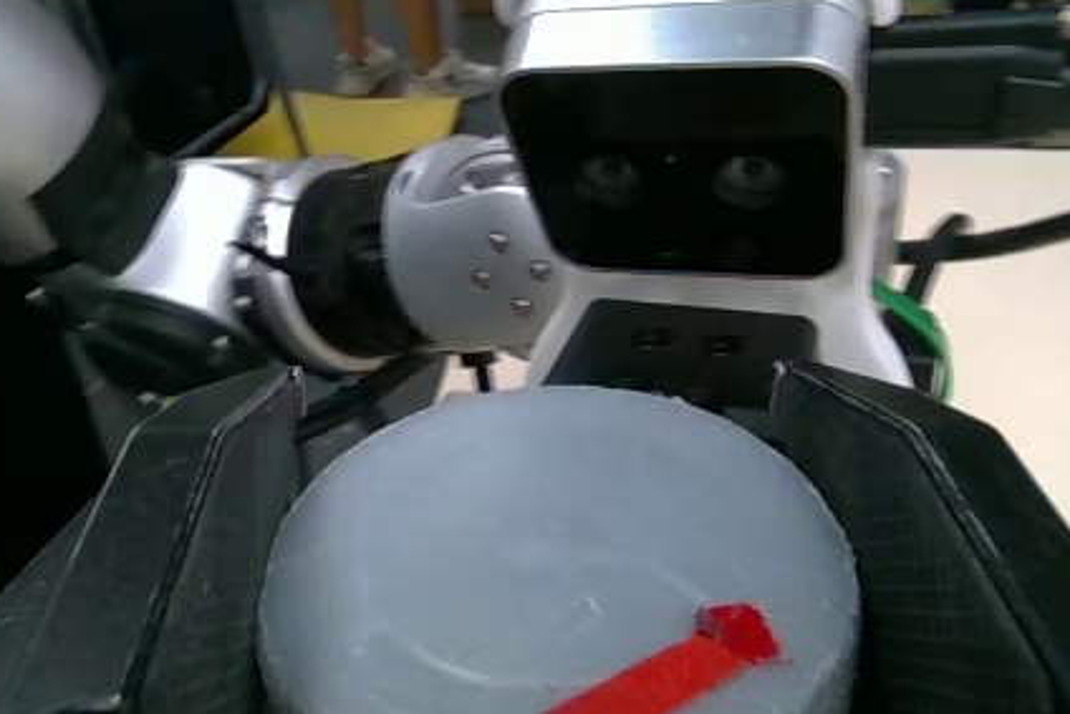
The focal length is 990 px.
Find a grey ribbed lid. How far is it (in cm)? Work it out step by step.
Location: (551, 594)
Edge pixels: (261, 639), (854, 639)
Apparent size = 854 − 261 = 593 px
Actual size ≈ 4.2 cm
Depth = focal length × actual size ÷ apparent size = 990 × 4.2 ÷ 593 = 7.0 cm
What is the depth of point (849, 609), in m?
0.071
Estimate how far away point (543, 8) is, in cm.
12.4
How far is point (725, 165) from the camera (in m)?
0.128
